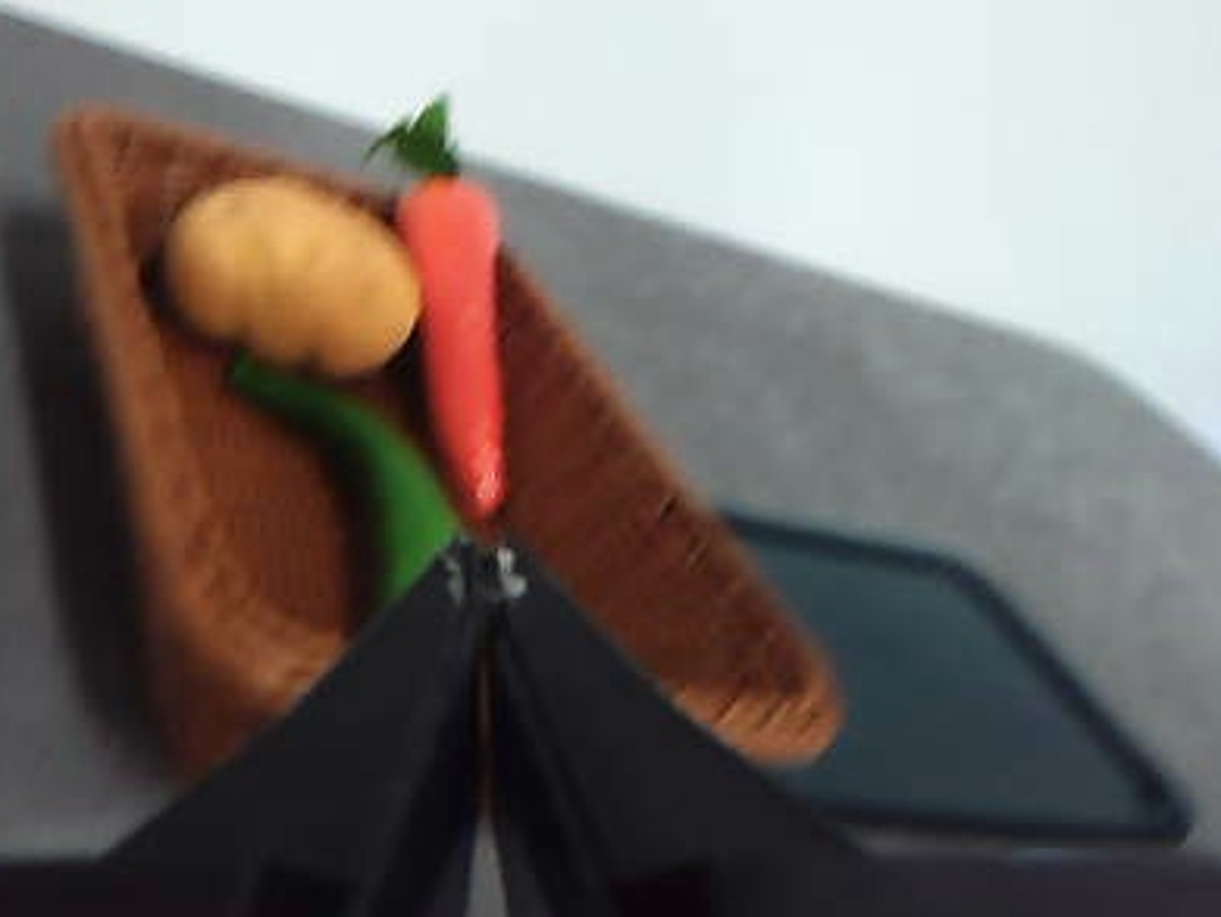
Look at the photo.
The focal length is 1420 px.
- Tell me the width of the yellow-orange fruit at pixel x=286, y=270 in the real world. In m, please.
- Looks like 0.066 m.
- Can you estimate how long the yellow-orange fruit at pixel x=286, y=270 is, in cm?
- Probably 9.3 cm.
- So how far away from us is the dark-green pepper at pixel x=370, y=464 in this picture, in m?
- I'd say 0.444 m.
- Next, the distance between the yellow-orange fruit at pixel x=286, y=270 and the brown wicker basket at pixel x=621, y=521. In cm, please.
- Roughly 13.9 cm.
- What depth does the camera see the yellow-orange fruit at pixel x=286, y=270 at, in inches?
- Close to 18.9 in.
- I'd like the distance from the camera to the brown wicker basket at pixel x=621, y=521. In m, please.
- It's about 0.458 m away.
